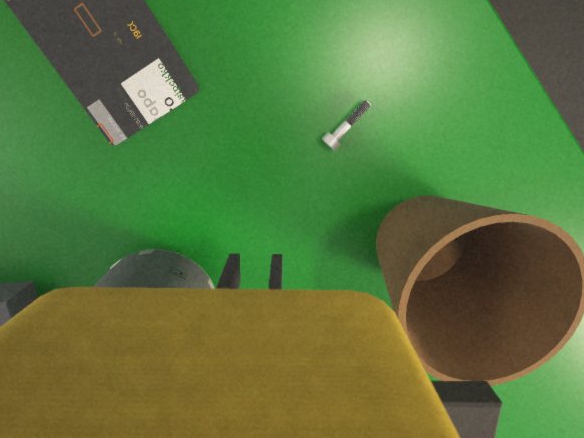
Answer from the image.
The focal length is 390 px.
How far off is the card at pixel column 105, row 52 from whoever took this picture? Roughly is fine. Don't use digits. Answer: Seven inches
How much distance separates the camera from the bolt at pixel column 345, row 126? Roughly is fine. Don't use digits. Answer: Eight inches
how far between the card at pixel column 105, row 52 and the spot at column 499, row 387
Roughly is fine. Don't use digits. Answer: Twelve inches
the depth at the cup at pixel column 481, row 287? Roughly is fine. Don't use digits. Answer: Eight inches
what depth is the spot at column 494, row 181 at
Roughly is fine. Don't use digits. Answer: Nine inches
